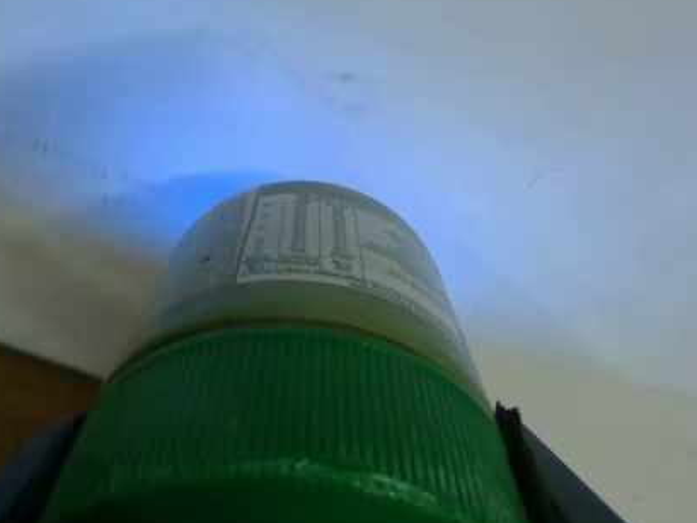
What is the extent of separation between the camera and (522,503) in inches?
2.79

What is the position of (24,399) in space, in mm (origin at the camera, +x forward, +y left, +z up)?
(262, 164, -71)

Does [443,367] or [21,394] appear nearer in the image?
[443,367]

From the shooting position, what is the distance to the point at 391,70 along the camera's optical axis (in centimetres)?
14.3

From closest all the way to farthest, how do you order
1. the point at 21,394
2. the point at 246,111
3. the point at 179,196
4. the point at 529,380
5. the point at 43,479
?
the point at 43,479
the point at 246,111
the point at 179,196
the point at 529,380
the point at 21,394

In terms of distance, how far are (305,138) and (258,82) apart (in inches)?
0.84

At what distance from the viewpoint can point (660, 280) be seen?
6.94 inches

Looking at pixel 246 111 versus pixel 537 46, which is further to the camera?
pixel 246 111

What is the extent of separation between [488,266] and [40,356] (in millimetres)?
235

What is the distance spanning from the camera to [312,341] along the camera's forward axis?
69 mm

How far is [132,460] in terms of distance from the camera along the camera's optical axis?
5.8cm

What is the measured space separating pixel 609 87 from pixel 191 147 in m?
0.12

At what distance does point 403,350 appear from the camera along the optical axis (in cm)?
7.5

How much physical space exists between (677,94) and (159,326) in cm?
12.8

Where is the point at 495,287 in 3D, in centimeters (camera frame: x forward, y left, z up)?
(18.9, -4.7, -0.8)

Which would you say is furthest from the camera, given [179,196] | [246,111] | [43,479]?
[179,196]

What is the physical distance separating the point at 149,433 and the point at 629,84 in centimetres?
13.1

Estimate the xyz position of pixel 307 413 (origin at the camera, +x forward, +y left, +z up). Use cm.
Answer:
(6.0, 0.5, -1.6)

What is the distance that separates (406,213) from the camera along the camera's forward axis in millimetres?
175

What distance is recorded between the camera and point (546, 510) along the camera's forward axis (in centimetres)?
6.8

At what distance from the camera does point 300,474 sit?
2.18 inches

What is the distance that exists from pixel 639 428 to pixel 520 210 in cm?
11.8

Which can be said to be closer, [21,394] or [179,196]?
[179,196]
